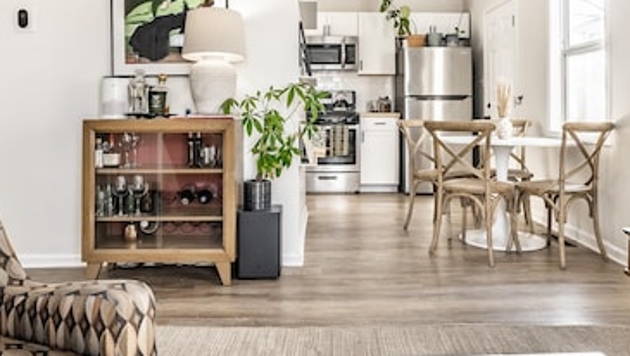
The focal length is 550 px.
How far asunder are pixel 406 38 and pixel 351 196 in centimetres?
209

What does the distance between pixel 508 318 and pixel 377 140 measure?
4441mm

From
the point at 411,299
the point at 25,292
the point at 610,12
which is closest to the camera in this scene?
the point at 25,292

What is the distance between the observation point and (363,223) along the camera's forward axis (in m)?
5.04

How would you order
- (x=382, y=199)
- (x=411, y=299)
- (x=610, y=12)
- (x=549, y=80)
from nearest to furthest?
1. (x=411, y=299)
2. (x=610, y=12)
3. (x=549, y=80)
4. (x=382, y=199)

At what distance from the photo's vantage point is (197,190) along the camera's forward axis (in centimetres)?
336

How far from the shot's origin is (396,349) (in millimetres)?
2359

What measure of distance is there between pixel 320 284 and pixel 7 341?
202cm

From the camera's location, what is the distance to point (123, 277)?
3.47 metres

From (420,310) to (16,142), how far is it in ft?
9.02

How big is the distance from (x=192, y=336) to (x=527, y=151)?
382 centimetres

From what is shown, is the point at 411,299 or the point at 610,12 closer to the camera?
the point at 411,299

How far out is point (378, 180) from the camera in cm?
707

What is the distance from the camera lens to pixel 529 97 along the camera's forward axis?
5218 millimetres

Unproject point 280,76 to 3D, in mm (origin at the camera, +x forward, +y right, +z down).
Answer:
(3589, -228, -670)

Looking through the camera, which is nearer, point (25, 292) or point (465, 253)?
point (25, 292)

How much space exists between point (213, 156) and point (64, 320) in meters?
1.98

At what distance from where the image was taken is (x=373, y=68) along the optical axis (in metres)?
7.07

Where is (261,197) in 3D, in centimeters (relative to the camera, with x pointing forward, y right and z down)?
(340, -33, 12)

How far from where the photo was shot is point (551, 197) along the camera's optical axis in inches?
162

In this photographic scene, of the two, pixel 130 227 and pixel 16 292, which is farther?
pixel 130 227

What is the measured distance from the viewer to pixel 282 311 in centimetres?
283

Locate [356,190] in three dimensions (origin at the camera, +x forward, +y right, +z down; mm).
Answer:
(7120, 531, 155)
